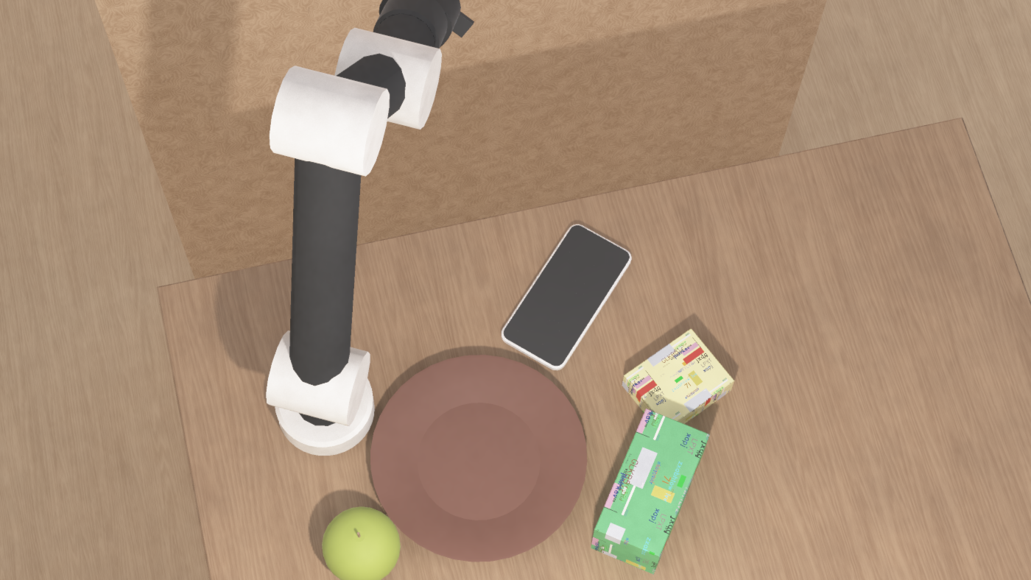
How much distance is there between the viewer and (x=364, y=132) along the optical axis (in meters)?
1.520

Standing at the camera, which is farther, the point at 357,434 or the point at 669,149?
the point at 669,149

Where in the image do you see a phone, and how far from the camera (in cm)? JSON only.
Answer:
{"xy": [566, 296], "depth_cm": 193.0}

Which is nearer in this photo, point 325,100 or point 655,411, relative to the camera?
point 325,100

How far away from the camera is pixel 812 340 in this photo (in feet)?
6.314

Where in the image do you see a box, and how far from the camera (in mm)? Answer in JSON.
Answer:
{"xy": [649, 491], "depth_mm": 1790}

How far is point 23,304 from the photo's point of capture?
2799 mm

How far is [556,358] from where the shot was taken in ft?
6.249

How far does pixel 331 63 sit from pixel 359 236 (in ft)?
1.663

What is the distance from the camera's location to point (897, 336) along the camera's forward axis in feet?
6.324

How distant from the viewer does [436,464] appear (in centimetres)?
186.5

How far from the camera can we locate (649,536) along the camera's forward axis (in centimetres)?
177.3

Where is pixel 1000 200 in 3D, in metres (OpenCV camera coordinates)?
(0.730, -0.135, 2.885)

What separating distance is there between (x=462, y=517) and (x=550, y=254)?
0.961 feet

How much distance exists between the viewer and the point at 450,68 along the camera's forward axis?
2.382 meters

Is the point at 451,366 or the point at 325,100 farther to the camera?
the point at 451,366

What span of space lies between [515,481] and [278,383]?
257mm

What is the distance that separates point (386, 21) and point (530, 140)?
901 millimetres

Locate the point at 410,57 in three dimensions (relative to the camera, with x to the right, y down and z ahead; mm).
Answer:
(-91, -201, 1660)
